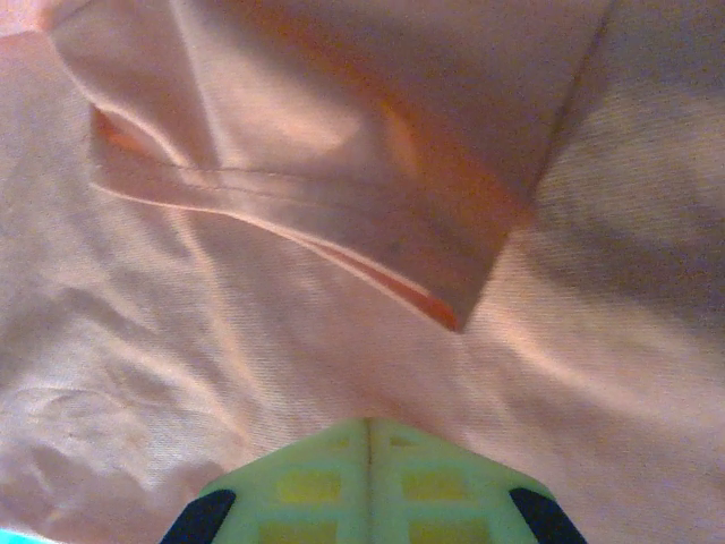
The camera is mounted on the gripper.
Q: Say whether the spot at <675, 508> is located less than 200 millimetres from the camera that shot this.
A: yes
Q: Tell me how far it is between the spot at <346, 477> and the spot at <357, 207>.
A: 70 millimetres
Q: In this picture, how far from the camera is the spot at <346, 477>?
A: 68 millimetres
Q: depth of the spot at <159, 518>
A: 203 millimetres
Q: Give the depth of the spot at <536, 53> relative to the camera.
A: 104 millimetres
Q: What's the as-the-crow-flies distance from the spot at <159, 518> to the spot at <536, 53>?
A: 235 millimetres
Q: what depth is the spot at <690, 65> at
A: 93 millimetres
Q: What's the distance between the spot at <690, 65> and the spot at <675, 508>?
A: 107 millimetres
